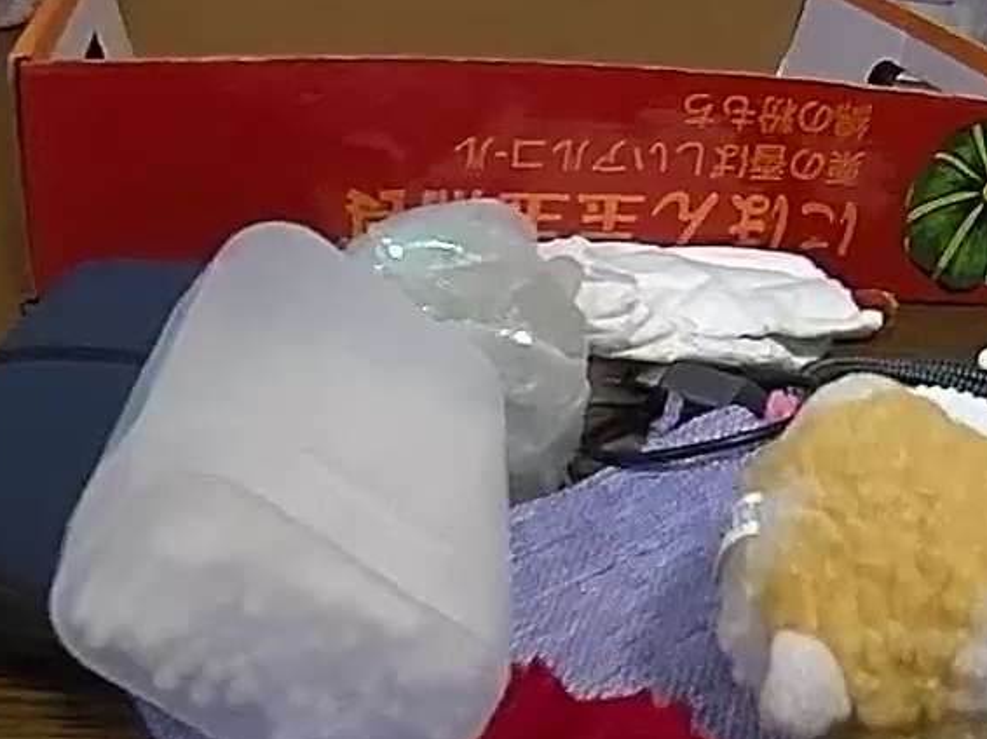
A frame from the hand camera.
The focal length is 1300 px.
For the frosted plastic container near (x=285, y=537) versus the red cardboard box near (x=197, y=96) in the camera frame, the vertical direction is down.
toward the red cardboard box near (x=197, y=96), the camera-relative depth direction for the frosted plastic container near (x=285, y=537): farther
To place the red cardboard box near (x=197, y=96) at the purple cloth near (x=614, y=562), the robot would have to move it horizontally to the right in the image.
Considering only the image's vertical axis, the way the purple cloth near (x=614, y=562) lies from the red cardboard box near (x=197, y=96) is down.
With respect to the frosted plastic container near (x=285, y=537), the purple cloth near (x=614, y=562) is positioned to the right in the frame.
